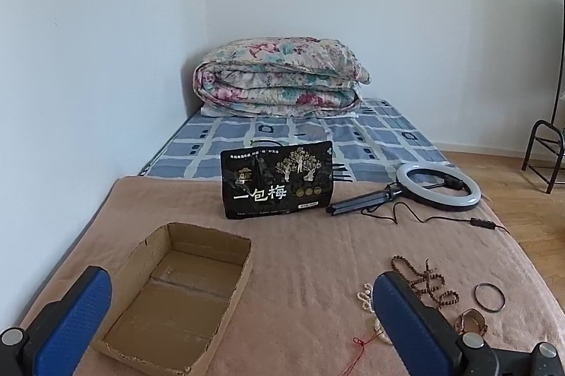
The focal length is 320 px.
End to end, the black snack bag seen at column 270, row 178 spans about 9.3 inches.
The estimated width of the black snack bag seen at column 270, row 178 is 5.8 inches.
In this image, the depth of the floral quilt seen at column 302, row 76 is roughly 49.1 inches.
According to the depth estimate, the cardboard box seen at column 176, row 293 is 18.6 inches from the camera.
